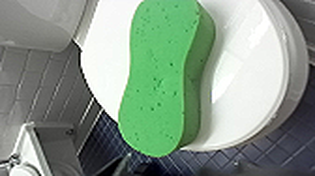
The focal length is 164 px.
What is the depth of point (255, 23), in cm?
21.0
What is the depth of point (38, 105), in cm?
82.9
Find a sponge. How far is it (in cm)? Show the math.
Location: (162, 75)
Opposite edges: (129, 72), (199, 82)
Size in pixels = √((199 - 129)² + (82 - 72)²) = 71 px
Physical size ≈ 10.5 cm
Depth = focal length · physical size / size in pixels = 164 · 10.5 / 71 = 24.3 cm
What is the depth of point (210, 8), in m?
0.246
